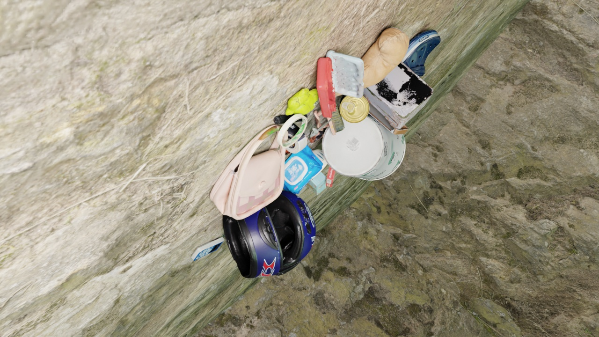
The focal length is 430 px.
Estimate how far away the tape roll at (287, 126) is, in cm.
96.7
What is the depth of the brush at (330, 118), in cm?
115.5
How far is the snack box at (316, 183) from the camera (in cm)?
160.1
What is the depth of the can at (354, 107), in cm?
114.0
